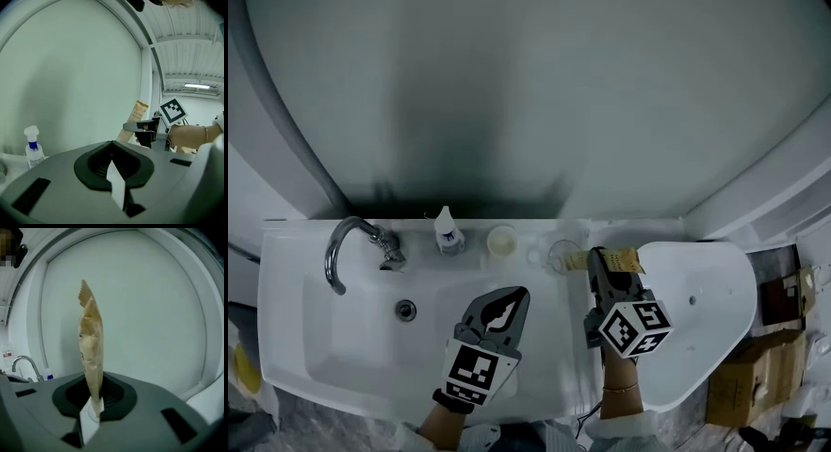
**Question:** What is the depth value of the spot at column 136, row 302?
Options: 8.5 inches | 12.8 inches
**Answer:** 12.8 inches

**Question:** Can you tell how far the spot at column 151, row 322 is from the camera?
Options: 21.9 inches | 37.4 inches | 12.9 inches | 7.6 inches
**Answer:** 12.9 inches

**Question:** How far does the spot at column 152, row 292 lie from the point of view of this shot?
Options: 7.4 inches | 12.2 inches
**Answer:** 12.2 inches

